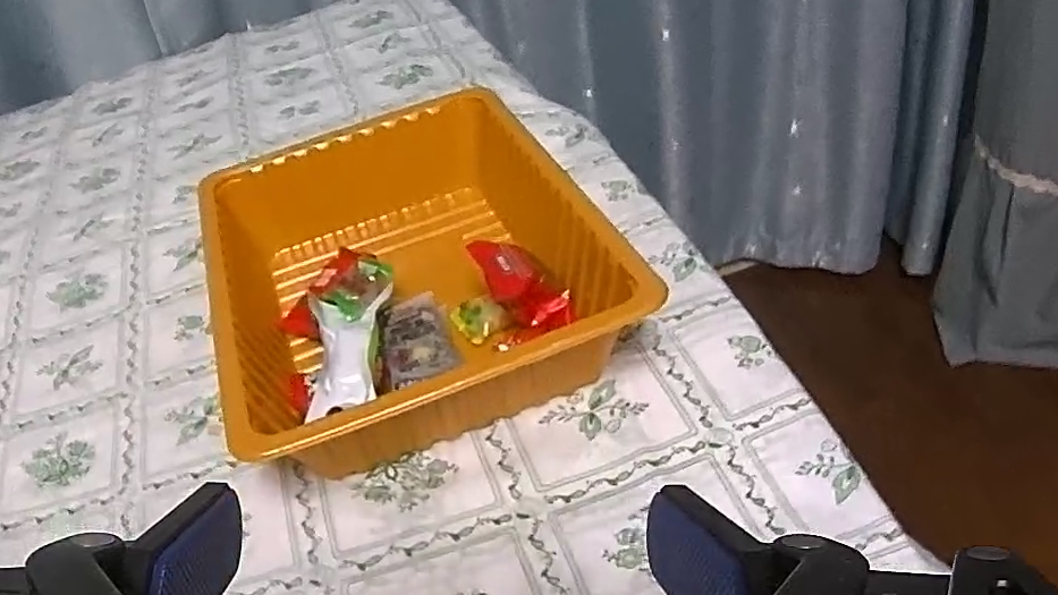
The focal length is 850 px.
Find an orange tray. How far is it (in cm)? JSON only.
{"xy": [412, 184], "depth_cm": 60.0}
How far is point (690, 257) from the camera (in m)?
0.507
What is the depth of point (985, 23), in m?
1.128
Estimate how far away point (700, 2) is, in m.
1.152
